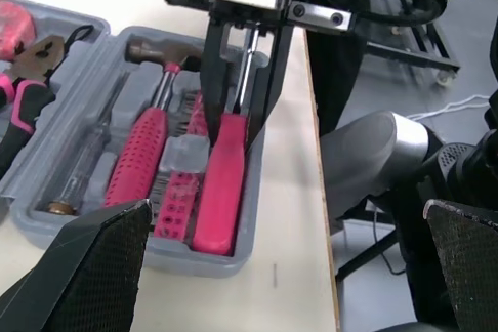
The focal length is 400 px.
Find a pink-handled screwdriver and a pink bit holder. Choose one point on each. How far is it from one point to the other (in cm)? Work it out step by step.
Pink-handled screwdriver: at (222, 182), depth ≈ 22.4 cm
Pink bit holder: at (175, 207), depth ≈ 21.2 cm
Offset across the image ≈ 2.7 cm
Depth offset = 22.4 - 21.2 = 1.2 cm
Total distance = √(offset across the image² + depth offset²) = √(2.7² + 1.2²) = 3.0 cm
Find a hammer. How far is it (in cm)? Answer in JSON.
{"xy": [144, 148], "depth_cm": 23.4}
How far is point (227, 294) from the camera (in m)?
0.20
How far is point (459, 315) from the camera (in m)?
0.09
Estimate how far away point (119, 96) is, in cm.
26.1
